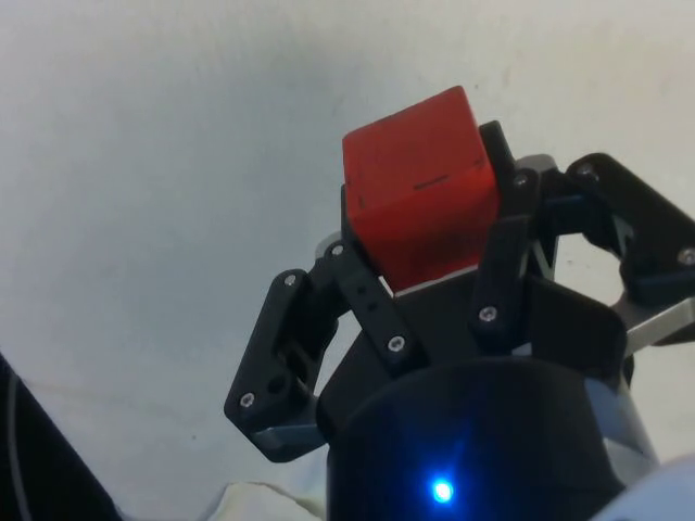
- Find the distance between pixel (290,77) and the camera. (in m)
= 0.382
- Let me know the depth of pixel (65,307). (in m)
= 0.518
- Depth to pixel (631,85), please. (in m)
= 0.388
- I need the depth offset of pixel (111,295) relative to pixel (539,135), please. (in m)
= 0.097
